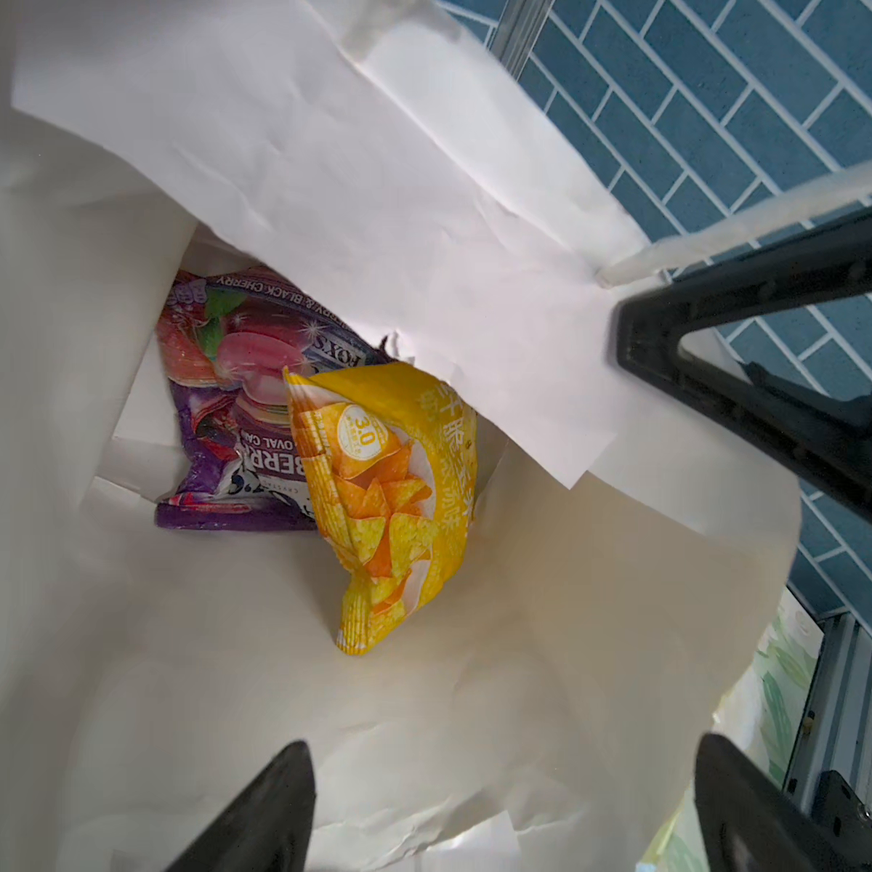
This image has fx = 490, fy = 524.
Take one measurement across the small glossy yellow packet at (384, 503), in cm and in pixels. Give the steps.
Actual size ≈ 8.1 cm
Edge pixels: (314, 513), (473, 491)
Apparent size = √((473 - 314)² + (513 - 491)²) = 161 px
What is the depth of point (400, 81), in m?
0.085
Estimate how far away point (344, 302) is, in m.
0.105
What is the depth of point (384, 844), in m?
0.211
